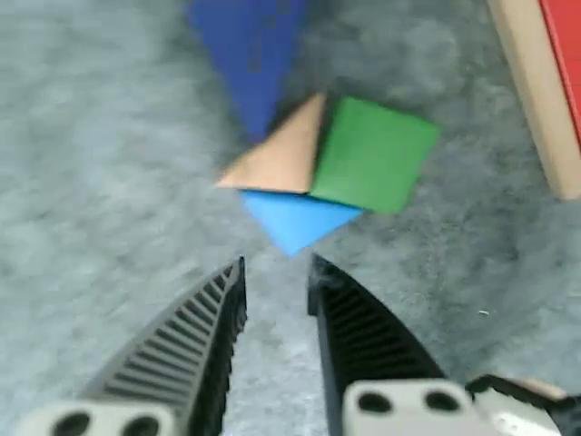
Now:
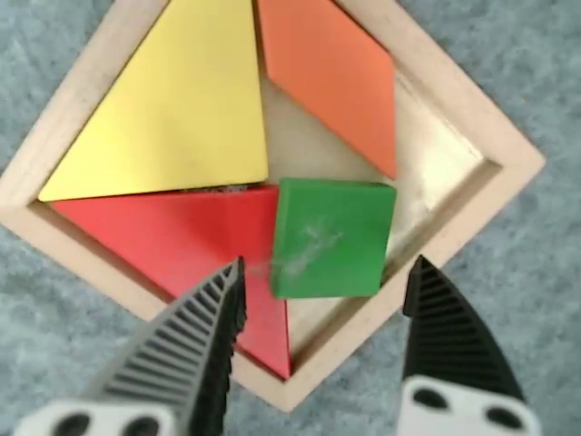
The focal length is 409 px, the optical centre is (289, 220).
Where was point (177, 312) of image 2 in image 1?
on the gripper
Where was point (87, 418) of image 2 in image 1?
on the gripper
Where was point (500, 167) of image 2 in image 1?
out of view
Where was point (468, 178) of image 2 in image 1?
out of view
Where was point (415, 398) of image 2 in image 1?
on the gripper
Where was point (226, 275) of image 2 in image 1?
on the gripper
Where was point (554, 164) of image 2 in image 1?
out of view
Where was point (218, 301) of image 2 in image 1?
on the gripper
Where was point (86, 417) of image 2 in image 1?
on the gripper
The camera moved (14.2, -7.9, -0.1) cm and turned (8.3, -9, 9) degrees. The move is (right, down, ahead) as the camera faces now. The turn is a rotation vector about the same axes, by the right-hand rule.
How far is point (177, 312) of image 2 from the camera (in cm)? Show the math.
Same point in image 1: it moves with the camera, so can't triangulate
Estimated depth ≈ 10.1 cm
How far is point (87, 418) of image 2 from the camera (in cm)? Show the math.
Same point in image 1: it moves with the camera, so can't triangulate
Estimated depth ≈ 7.1 cm
